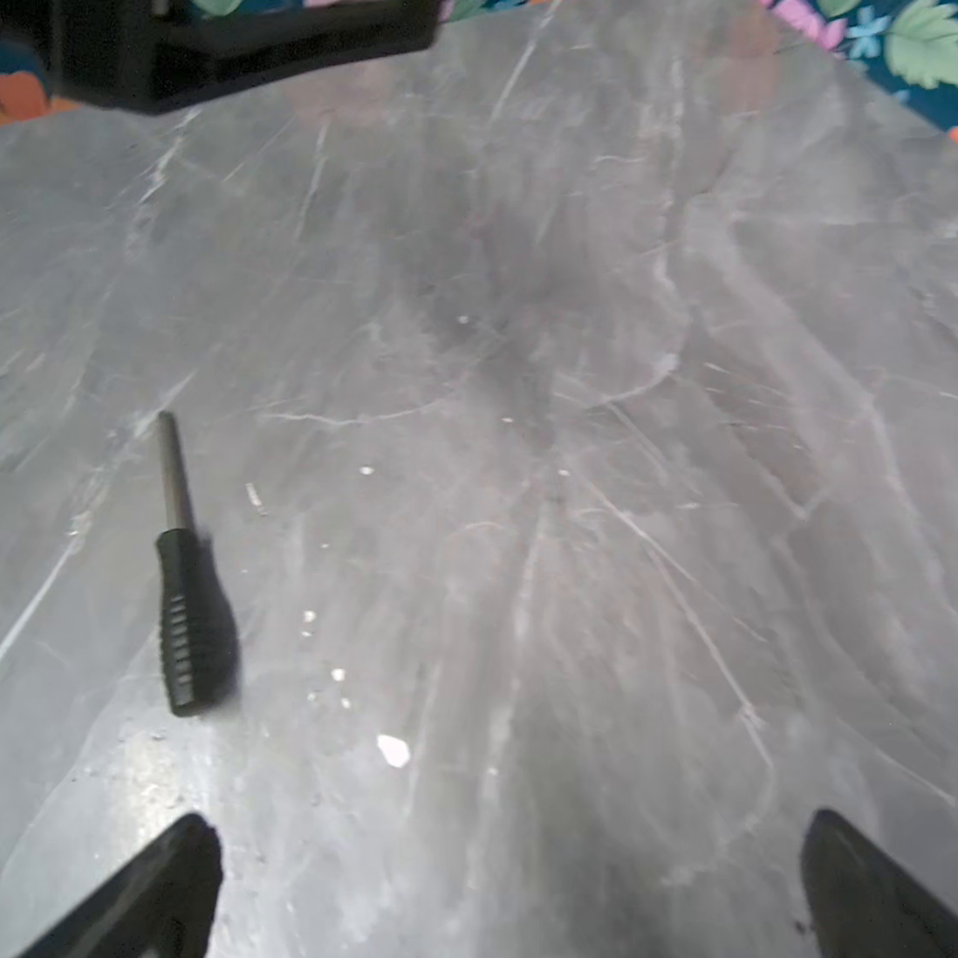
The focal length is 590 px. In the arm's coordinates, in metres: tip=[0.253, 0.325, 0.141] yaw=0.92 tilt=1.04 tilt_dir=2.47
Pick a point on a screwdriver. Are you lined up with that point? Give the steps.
Screwdriver: pixel (189, 598)
Going straight down, the gripper lands at: (474, 875)
Error right in the picture ≈ -0.113 m
Error up in the picture ≈ 0.087 m
Picture right, in the arm's axes = (cos(yaw), sin(yaw)) = (cos(0.92), sin(0.92)) = (0.606, 0.796)
Picture up, in the arm's axes = (-sin(yaw), cos(yaw)) = (-0.796, 0.606)
Move = error right × picture right + error up × picture up = -0.113 × (0.606, 0.796) + 0.087 × (-0.796, 0.606) = (-0.138, -0.037) m
New position = tip + move = (0.253, 0.325) + (-0.138, -0.037) = (0.115, 0.288) m
Distance to move = √((-0.138)² + (-0.037)²) = 0.143 m
Lined up (within 0.02 m)? 0.143 ≥ 0.02, so no
